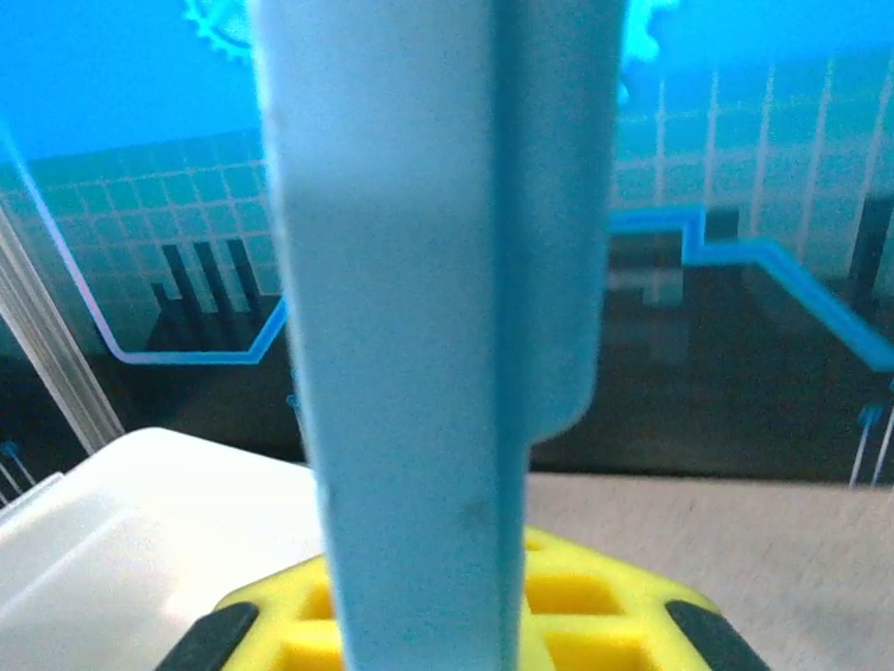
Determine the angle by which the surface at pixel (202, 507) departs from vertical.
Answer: 7 degrees.
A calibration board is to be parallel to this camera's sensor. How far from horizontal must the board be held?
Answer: 61 degrees.
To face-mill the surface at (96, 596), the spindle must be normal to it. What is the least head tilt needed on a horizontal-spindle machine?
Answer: 7 degrees.
